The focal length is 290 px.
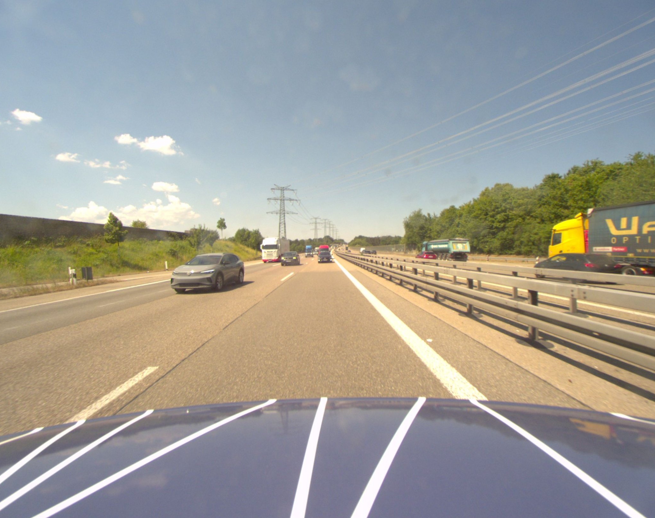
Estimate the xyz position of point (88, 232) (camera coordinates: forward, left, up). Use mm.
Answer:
(32683, 27305, 3000)

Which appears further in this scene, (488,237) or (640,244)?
(488,237)

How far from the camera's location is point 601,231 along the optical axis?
16.3 m

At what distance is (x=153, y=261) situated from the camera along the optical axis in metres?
36.6

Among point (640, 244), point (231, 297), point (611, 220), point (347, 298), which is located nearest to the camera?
point (347, 298)

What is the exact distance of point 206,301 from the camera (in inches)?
405

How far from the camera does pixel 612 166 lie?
140 ft

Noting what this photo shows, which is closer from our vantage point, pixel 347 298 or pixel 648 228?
pixel 347 298

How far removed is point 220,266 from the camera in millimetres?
12583

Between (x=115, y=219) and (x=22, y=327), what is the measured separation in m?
29.1

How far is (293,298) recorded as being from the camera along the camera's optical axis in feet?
34.0

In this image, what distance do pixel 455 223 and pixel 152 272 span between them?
64.7m

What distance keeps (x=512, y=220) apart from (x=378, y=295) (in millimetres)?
51752

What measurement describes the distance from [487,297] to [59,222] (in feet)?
127

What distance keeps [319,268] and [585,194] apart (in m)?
38.8

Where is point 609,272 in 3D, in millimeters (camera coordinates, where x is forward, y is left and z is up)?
(12438, -11931, -541)

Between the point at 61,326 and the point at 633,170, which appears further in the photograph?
the point at 633,170

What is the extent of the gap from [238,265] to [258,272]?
32.8 ft

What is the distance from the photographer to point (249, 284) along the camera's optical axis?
15449 millimetres

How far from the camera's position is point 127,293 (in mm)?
13441

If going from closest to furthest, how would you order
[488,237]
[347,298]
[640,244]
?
1. [347,298]
2. [640,244]
3. [488,237]

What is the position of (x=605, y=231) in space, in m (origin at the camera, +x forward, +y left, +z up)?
(16.12, -15.26, 1.51)

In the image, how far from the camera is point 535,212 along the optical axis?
49.2 meters
